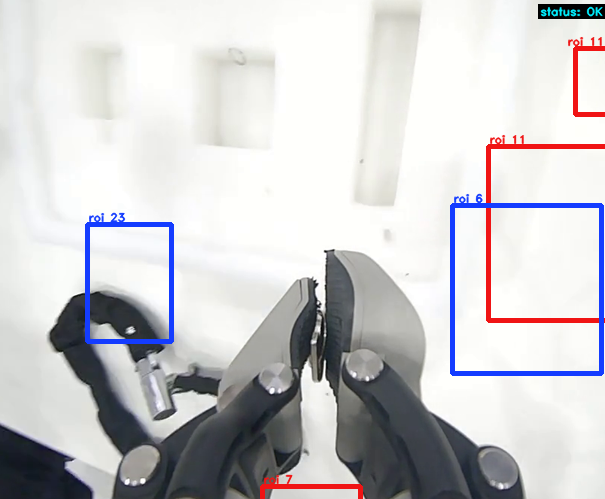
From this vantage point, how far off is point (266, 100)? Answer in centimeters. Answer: The distance between the lens and point (266, 100) is 21.1cm.
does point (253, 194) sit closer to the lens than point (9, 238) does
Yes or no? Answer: yes
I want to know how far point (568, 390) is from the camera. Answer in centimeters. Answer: The camera's distance to point (568, 390) comes out to 21.1cm.
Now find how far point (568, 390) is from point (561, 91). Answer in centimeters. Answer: In the real scene, point (561, 91) and point (568, 390) are separated by 18.4cm, point to point.
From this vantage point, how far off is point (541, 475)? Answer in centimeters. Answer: The camera is separated from point (541, 475) by 22.9cm.
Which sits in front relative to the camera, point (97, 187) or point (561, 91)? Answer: In the depth comparison of point (97, 187) and point (561, 91), the closer one is point (561, 91).
